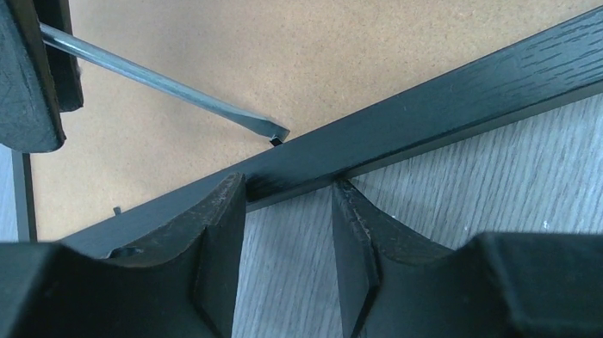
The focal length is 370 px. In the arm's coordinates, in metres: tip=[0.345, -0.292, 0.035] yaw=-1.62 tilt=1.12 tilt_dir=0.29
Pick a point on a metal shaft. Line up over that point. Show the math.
Metal shaft: pixel (57, 39)
Spot straight below the gripper: (288, 184)
Gap right in the image ≈ -0.025 m
Gap up in the image ≈ 0.040 m
Image right, in the arm's axes = (cos(yaw), sin(yaw)) = (cos(-1.62), sin(-1.62)) = (-0.049, -0.999)
Image up, in the arm's axes = (-sin(yaw), cos(yaw)) = (0.999, -0.049)
Move = gap right × image right + gap up × image up = -0.025 × (-0.049, -0.999) + 0.040 × (0.999, -0.049) = (0.041, 0.023) m
Goal = tip + move = (0.345, -0.292) + (0.041, 0.023) = (0.386, -0.269) m
Distance to move = √(0.041² + 0.023²) = 0.047 m
Lined up to begin with (within 0.02 m)? 0.047 ≥ 0.02, so no
